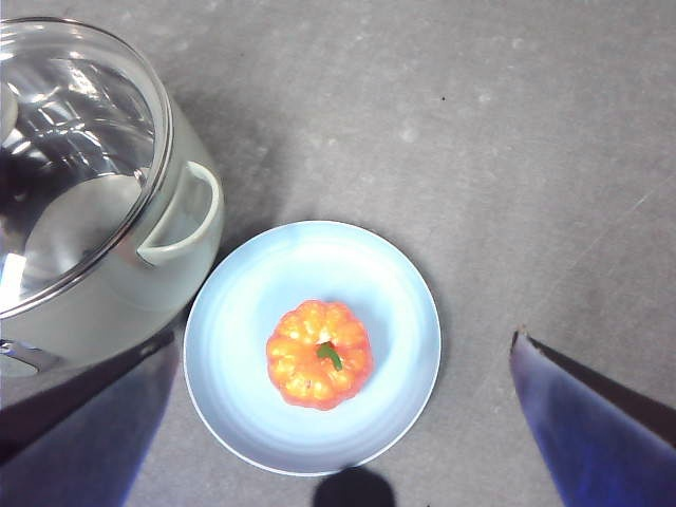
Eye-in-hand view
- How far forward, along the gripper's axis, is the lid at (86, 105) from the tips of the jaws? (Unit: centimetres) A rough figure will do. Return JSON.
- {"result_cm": 30}
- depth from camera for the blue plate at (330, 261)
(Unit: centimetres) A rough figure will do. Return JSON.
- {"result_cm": 41}
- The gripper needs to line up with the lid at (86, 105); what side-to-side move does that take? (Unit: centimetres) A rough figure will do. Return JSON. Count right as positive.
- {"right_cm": -21}
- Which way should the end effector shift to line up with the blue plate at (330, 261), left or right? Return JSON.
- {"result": "left"}
